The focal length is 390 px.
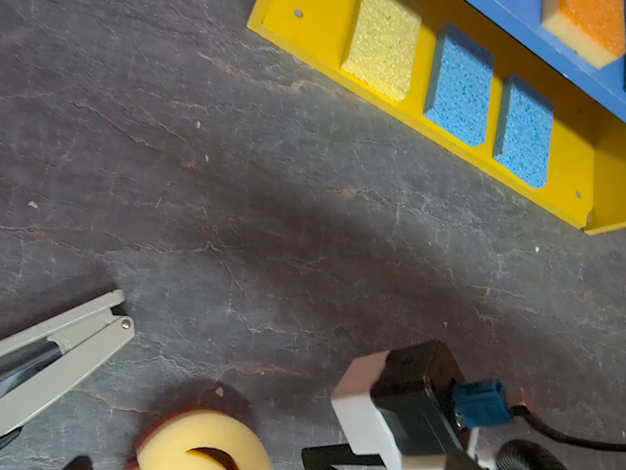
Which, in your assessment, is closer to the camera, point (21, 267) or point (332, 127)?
point (21, 267)

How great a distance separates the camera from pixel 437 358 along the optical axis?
16.6 centimetres

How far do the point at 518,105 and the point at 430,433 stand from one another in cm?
47.1

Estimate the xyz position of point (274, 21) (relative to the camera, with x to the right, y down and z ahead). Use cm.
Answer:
(-4.0, -19.5, 38.6)

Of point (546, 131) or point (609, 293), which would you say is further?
point (609, 293)

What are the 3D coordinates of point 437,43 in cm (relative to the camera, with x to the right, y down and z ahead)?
(14.2, -20.8, 48.3)

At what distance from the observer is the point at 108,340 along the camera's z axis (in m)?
0.242

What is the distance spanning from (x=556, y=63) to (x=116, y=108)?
14.30 inches

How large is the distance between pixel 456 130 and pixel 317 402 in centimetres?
31.3

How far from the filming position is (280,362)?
32.3cm

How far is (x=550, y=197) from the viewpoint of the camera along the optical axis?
530mm

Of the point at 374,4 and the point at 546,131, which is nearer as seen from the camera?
the point at 374,4

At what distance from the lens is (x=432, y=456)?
0.495 feet

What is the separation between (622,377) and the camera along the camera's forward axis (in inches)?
21.08

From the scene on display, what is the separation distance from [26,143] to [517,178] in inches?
20.25

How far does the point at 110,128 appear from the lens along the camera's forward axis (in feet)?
0.983

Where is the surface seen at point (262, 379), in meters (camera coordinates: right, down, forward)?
(-0.043, 0.111, 0.312)

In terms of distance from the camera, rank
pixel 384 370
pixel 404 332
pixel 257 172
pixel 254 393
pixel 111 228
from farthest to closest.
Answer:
pixel 404 332 > pixel 257 172 > pixel 254 393 > pixel 111 228 > pixel 384 370

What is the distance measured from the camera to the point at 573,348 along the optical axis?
50.5cm

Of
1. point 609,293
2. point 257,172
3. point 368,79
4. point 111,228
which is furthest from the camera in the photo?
point 609,293

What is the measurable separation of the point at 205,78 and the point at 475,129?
302 mm

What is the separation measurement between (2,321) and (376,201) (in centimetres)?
33.4

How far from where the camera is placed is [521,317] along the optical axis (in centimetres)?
47.4
